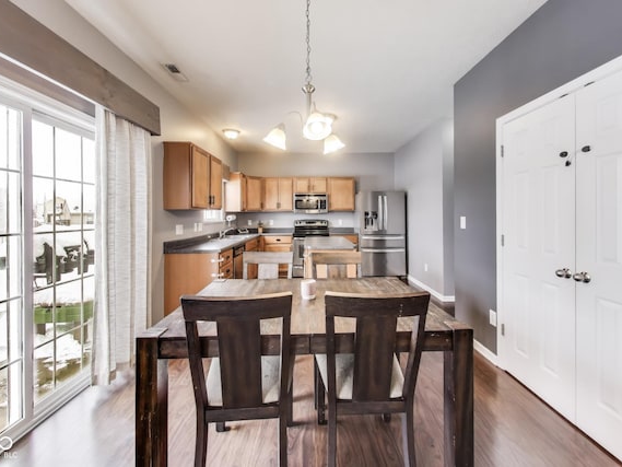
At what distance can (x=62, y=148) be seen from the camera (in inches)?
81.8

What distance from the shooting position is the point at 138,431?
1.22 metres

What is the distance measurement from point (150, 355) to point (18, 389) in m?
1.24

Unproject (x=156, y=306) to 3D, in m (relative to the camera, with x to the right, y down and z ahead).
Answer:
(-1.53, 0.73, 2.94)

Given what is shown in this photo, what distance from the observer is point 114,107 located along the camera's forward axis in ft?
7.00

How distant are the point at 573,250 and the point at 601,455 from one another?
107cm

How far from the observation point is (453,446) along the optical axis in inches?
48.3

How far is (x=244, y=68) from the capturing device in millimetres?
2705

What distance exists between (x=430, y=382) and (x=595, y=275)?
4.17 ft

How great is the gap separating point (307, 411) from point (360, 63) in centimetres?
278

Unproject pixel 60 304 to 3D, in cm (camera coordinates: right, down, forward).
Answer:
(-174, 49, 207)

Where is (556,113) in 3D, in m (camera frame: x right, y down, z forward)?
(1.54, -0.75, 1.79)

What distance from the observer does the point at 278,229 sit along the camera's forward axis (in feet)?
20.9

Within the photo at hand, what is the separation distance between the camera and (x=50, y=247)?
6.50 ft

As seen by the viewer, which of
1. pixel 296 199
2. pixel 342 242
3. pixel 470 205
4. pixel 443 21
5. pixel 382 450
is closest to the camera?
pixel 382 450

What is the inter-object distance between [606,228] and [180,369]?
2.99 m

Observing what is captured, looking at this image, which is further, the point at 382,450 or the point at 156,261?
the point at 156,261

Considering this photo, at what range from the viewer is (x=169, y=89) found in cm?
310

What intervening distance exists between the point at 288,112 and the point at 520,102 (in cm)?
258

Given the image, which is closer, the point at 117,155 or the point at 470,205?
the point at 117,155

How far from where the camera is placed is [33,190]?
182 centimetres

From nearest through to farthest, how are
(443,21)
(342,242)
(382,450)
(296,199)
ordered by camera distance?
1. (382,450)
2. (443,21)
3. (342,242)
4. (296,199)

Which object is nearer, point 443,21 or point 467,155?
point 443,21
